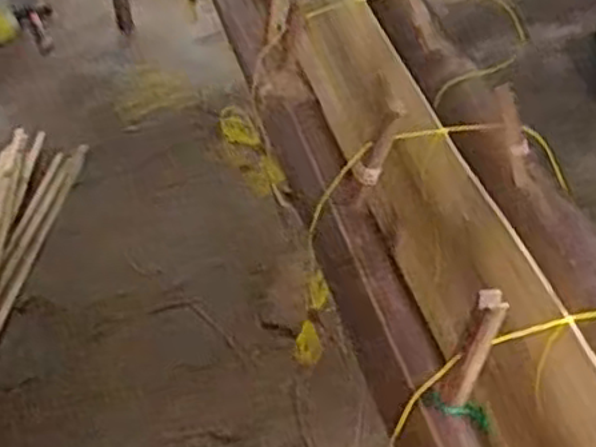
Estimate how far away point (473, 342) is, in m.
0.463
